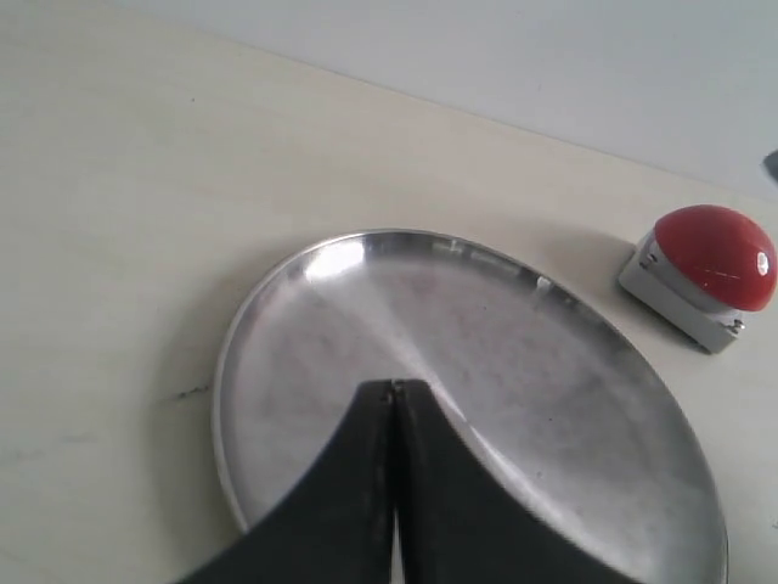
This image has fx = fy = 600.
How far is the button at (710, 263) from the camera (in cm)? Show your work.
Physical size ≈ 8.5 cm
Opposite edges: (669, 320), (745, 216)
Apparent size = √((745 - 669)² + (320 - 216)²) = 129 px
Distance from the camera = focal length × physical size / apparent size = 600 × 8.5 / 129 = 39.5 cm
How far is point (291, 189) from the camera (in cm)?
40.1
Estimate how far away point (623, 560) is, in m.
0.268
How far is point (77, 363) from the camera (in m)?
0.261
